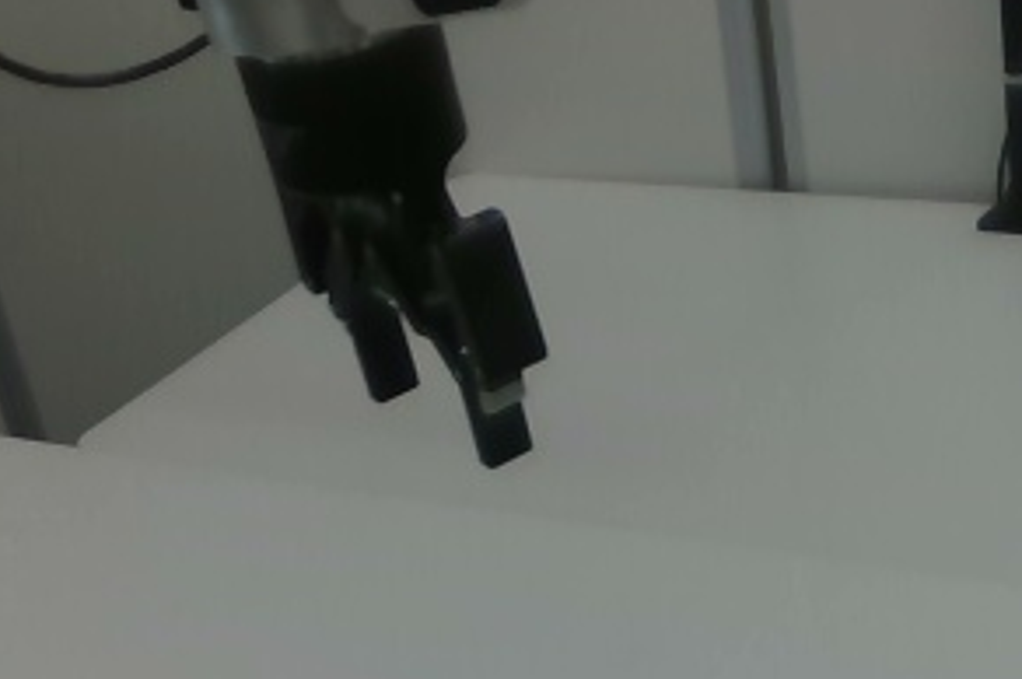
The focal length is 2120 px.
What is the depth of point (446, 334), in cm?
79.4
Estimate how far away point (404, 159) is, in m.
0.768
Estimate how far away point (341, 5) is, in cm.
72.8
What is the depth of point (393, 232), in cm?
79.0
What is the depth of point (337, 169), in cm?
76.5
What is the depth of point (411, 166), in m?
0.770
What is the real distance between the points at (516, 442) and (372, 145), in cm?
12.5
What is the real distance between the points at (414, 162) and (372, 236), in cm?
3.9
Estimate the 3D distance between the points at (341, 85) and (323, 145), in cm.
2.4
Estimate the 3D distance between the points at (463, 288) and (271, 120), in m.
0.093
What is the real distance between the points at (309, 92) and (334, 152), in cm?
2.3
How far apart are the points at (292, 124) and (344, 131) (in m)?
0.020
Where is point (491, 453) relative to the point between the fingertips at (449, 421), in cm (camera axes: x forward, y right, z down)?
-4.3, 2.2, 1.7
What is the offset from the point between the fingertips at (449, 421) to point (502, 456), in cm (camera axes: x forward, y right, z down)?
-4.4, 2.6, 1.8
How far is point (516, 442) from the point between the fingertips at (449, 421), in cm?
5.7
